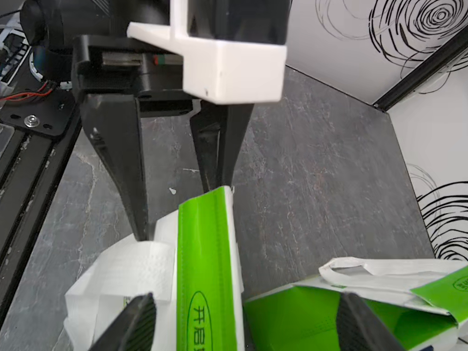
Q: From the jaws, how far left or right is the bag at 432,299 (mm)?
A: 121 to the right
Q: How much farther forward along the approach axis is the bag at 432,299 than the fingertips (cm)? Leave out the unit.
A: 7.5
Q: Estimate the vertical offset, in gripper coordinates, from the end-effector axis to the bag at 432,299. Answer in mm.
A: 95 down
